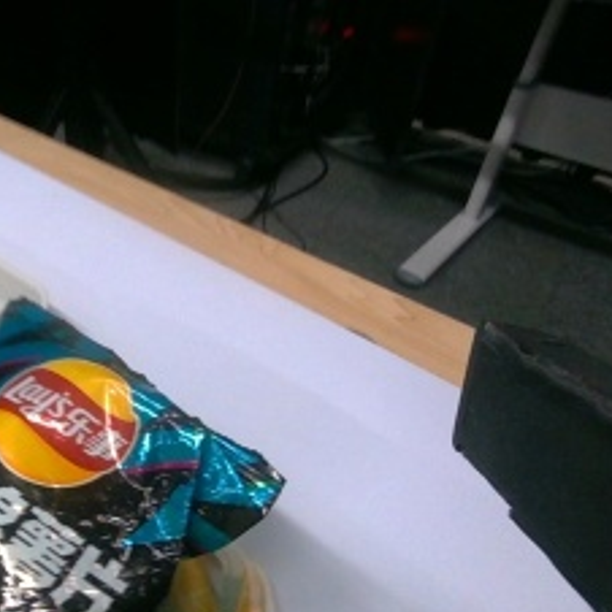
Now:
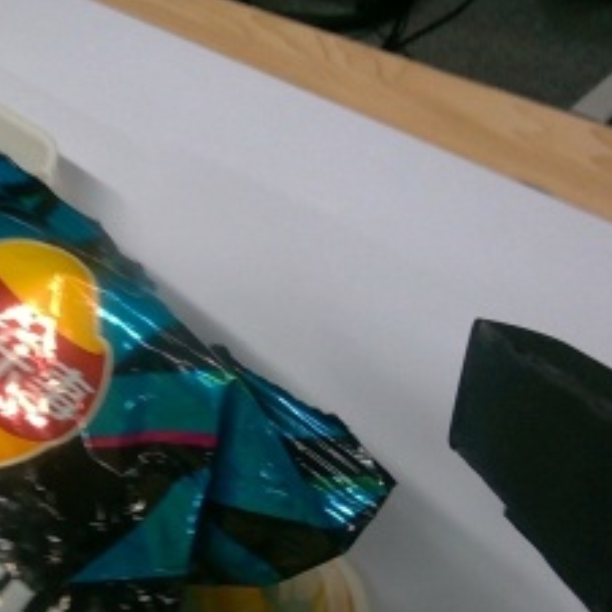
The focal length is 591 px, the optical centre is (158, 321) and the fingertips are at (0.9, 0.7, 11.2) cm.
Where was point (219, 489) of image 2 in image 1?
[199, 492]
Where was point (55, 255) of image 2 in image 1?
[100, 368]
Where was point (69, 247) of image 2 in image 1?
[106, 364]
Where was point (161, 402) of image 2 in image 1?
[166, 446]
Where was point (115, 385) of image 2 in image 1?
[139, 439]
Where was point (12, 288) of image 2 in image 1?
[77, 385]
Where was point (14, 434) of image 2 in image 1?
[80, 467]
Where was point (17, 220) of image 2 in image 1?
[63, 347]
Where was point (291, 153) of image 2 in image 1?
[205, 303]
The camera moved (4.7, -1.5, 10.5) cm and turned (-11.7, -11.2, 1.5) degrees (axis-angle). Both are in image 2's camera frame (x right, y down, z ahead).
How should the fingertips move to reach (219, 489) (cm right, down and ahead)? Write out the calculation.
In image 1: (199, 492)
Lens distortion: small
Corrected for the turn = (199, 492) rotated by (11.7, 11.2, -1.5) degrees = (318, 367)
Shift in y = 367 − 489 = -122 px
Pixels from centre = 367 − 321 = 46 px
Depth = (focal length × move down − pixels from centre × move ahead) ÷ shift = (591 × (-1.5) − 46 × 10.5) ÷ (-122) = (-886.5 − 483) ÷ (-122) = -1369.5 ÷ (-122) = 11.2 cm
Right of the camera = (x − centre x) × depth ÷ focal length = (219 − 158) × 11.2 ÷ 591 = 1.2 cm
Down from the camera = (y − centre y) × depth ÷ focal length = (489 − 321) × 11.2 ÷ 591 = 3.2 cm
From the fingertips = (right, down, depth) − fingertips = (1.2, 3.2, 11.2) − (0.9, 0.7, 11.2) = (0.3, 2.5, 0.0) cm
Between the fingers? no
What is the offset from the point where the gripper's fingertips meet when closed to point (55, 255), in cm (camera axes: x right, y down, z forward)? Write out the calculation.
In image 1: (100, 368)
Lens distortion: small
Corrected for the turn = (100, 368) rotated by (11.7, 11.2, -1.5) degrees = (216, 246)
Shift in x = 216 − 55 = 161 px
Pixels from centre = 216 − 158 = 58 px
Depth = (focal length × move right − pixels from centre × move ahead) ÷ shift = (591 × 4.7 − 58 × 10.5) ÷ 161 = (2777.7 − 609) ÷ 161 = 2168.7 ÷ 161 = 13.5 cm
Right of the camera = (x − centre x) × depth ÷ focal length = (55 − 158) × 13.5 ÷ 591 = -2.4 cm
Down from the camera = (y − centre y) × depth ÷ focal length = (255 − 321) × 13.5 ÷ 591 = -1.5 cm
From the fingertips = (right, down, depth) − fingertips = (-2.4, -1.5, 13.5) − (0.9, 0.7, 11.2) = (-3.3, -2.2, 2.3) cm
Between the fingers? no
